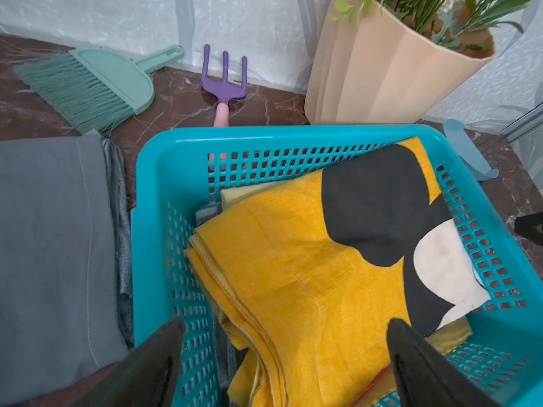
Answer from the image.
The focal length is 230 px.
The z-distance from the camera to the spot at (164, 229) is 6.3 inches.
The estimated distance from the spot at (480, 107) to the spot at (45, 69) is 32.2 inches.
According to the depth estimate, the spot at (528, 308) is 8.7 inches from the camera.
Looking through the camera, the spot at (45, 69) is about 11.5 inches away.
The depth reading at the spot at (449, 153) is 10.9 inches.
